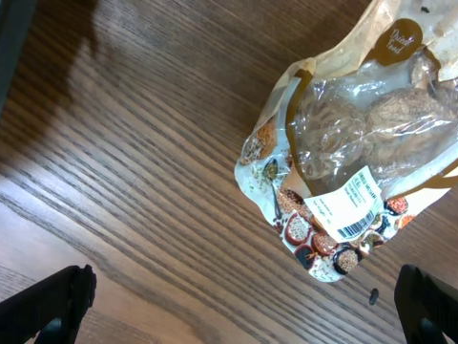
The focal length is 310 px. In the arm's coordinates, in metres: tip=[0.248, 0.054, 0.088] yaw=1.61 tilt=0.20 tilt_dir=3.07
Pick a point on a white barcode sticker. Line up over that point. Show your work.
White barcode sticker: at (346, 208)
Spot straight below the gripper: (238, 186)
Gap right in the picture ≈ 0.060 m
Gap up in the picture ≈ -0.004 m
Picture right, in the arm's axes = (cos(yaw), sin(yaw)) = (cos(1.61), sin(1.61)) = (-0.039, 0.999)
Picture up, in the arm's axes = (-sin(yaw), cos(yaw)) = (-0.999, -0.039)
Move = gap right × picture right + gap up × picture up = 0.060 × (-0.039, 0.999) + (-0.004) × (-0.999, -0.039) = (0.002, 0.060) m
Target = tip + move = (0.248, 0.054) + (0.002, 0.060) = (0.250, 0.114) m
Distance to move = √(0.002² + 0.060²) = 0.060 m
Lined up before moving (within 0.02 m)? 0.060 ≥ 0.02, so no
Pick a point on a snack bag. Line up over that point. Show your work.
Snack bag: at (392, 111)
Spot straight below the gripper: (238, 186)
Gap right in the picture ≈ 0.075 m
Gap up in the picture ≈ 0.048 m
Picture right, in the arm's axes = (cos(yaw), sin(yaw)) = (cos(1.61), sin(1.61)) = (-0.039, 0.999)
Picture up, in the arm's axes = (-sin(yaw), cos(yaw)) = (-0.999, -0.039)
Move = gap right × picture right + gap up × picture up = 0.075 × (-0.039, 0.999) + 0.048 × (-0.999, -0.039) = (-0.051, 0.073) m
Target = tip + move = (0.248, 0.054) + (-0.051, 0.073) = (0.197, 0.127) m
Distance to move = √((-0.051)² + 0.073²) = 0.089 m
Lined up before moving (within 0.02 m)? 0.089 ≥ 0.02, so no
